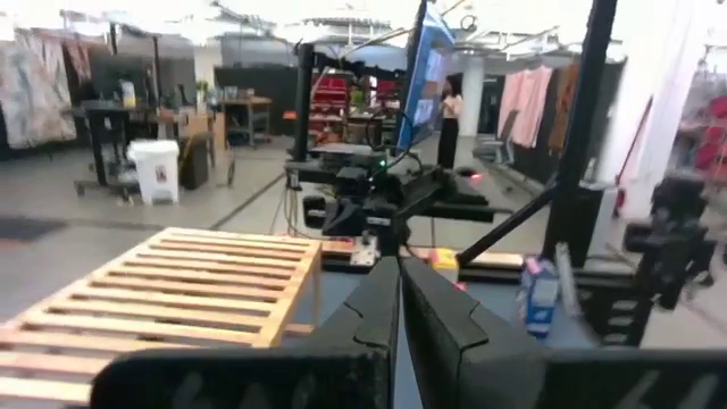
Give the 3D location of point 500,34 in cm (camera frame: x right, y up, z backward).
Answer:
(176.5, 229.1, -482.8)

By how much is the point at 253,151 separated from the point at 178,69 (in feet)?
5.04

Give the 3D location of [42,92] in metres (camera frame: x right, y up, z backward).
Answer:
(-4.175, 1.488, -4.689)

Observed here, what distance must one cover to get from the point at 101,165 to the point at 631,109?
5671 millimetres

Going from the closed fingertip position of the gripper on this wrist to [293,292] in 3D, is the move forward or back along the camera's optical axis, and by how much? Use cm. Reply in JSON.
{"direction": "forward", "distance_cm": 31.9}

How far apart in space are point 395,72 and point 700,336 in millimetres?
2414

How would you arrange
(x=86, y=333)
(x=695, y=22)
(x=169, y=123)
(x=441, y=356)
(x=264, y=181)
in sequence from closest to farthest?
(x=441, y=356), (x=86, y=333), (x=695, y=22), (x=169, y=123), (x=264, y=181)

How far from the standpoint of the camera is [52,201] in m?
3.65

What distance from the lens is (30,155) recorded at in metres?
4.75

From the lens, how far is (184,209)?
3653 mm

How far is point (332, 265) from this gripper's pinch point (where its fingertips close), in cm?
75.2

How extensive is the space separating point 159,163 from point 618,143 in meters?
4.81

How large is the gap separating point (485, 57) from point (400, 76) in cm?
419.8

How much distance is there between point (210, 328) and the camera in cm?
35.6

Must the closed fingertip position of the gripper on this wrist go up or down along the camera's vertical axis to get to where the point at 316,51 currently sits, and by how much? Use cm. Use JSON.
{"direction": "up", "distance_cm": 54.3}

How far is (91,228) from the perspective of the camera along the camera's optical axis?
3108 millimetres

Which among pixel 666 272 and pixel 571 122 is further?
pixel 666 272

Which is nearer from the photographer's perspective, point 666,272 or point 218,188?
point 666,272

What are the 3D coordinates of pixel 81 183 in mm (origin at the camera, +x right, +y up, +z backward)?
(-3170, 273, -4041)

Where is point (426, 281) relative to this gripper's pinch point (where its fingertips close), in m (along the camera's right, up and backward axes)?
(0.004, 0.002, 0.023)

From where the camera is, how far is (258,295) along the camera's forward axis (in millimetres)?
415

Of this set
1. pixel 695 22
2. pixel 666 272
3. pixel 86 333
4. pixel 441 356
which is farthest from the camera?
pixel 695 22

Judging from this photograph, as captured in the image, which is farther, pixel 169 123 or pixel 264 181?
pixel 264 181

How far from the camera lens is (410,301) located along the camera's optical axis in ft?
0.29

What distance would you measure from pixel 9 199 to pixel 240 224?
243.8 centimetres

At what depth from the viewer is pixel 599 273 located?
0.86 m

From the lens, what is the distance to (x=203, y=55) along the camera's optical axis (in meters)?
5.06
